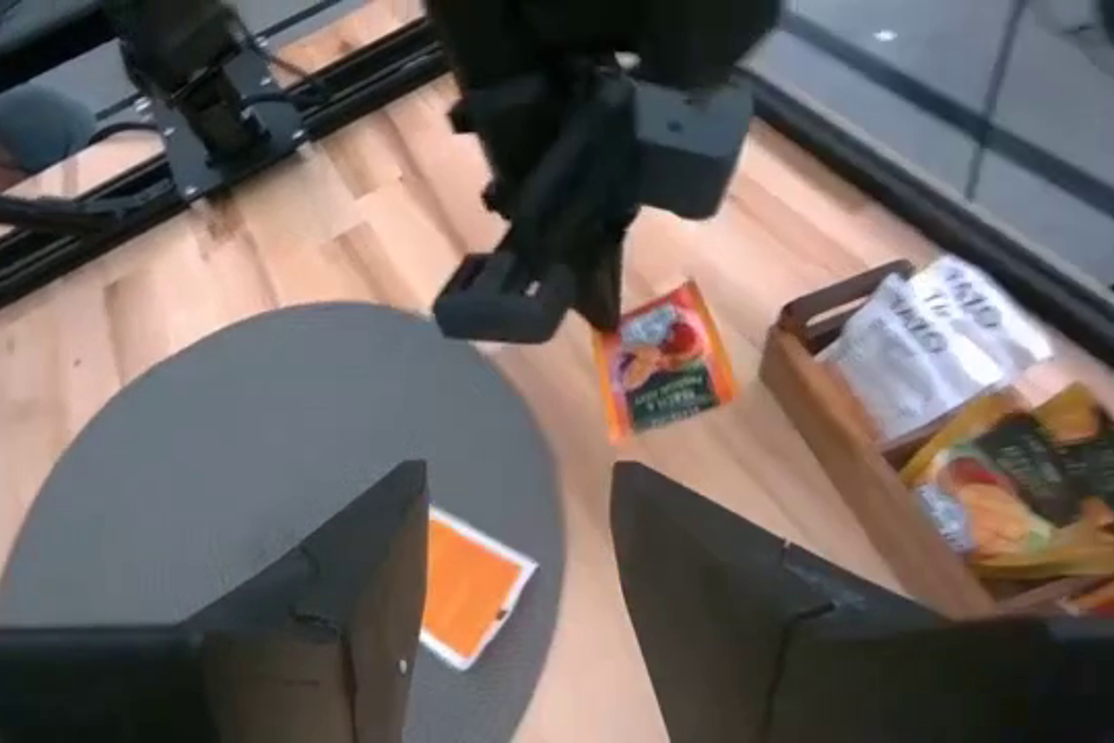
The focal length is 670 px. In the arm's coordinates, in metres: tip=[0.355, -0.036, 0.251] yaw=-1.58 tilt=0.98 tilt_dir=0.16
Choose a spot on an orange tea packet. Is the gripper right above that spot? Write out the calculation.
Orange tea packet: pixel (663, 362)
Spot straight below the gripper: (622, 714)
Error right in the picture ≈ 0.047 m
Error up in the picture ≈ 0.160 m
Picture right, in the arm's axes = (cos(yaw), sin(yaw)) = (cos(-1.58), sin(-1.58)) = (-0.009, -1.000)
Picture up, in the arm's axes = (-sin(yaw), cos(yaw)) = (1.000, -0.009)
Move = error right * picture right + error up * picture up = 0.047 * (-0.009, -1.000) + 0.160 * (1.000, -0.009) = (0.160, -0.048) m
Target = tip + move = (0.355, -0.036) + (0.160, -0.048) = (0.515, -0.084) m
Length of the move = sqrt(0.160^2 + (-0.048)^2) = 0.167 m
Lined up (within 0.02 m)? 0.167 >= 0.02, so no
